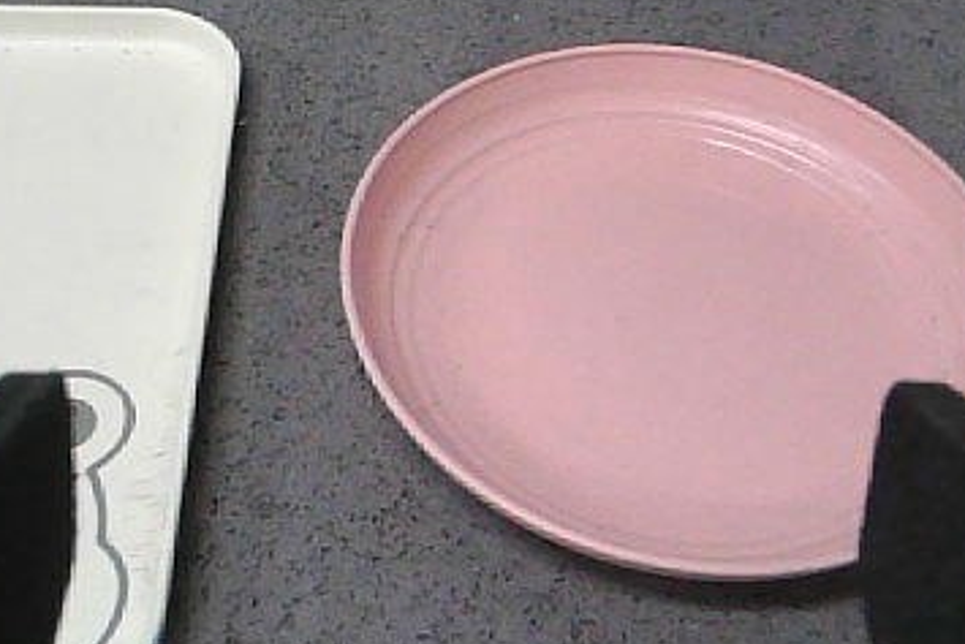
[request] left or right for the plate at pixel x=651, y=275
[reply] Right.
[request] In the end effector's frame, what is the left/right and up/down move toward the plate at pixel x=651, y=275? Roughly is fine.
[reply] Right 5 centimeters, down 12 centimeters.
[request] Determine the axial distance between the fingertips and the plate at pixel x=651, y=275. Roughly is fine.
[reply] 27 centimeters.
